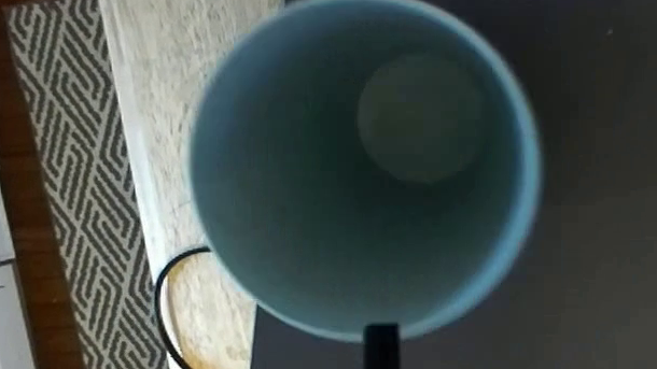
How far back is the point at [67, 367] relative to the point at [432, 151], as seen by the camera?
4.5 feet
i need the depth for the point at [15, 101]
5.4 feet
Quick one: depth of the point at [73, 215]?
5.4 feet
